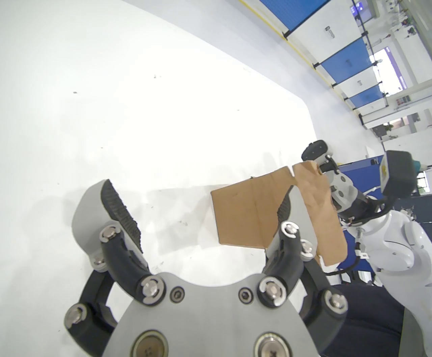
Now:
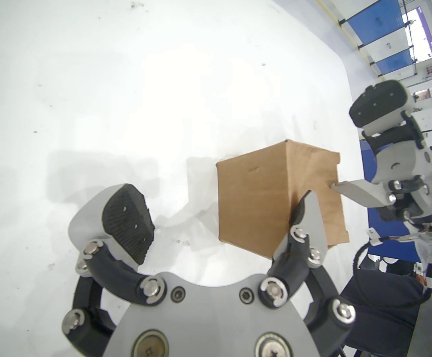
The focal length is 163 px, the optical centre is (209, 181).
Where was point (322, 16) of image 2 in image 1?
[298, 61]
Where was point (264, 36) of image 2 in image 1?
[238, 91]
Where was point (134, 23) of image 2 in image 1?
[156, 88]
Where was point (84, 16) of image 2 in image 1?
[129, 84]
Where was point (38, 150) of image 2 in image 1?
[104, 157]
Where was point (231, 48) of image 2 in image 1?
[215, 101]
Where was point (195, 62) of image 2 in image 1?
[192, 110]
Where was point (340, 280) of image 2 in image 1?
hidden
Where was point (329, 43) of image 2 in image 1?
[304, 84]
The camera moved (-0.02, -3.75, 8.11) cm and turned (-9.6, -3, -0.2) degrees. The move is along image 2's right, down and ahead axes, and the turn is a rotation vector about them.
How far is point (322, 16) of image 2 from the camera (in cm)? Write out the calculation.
In image 1: (298, 61)
Lens distortion: too large to triangulate
Depth by eye ≈ 220.7 cm
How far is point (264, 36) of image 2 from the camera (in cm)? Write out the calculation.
In image 1: (238, 91)
Lens distortion: too large to triangulate
Depth by eye ≈ 23.6 cm
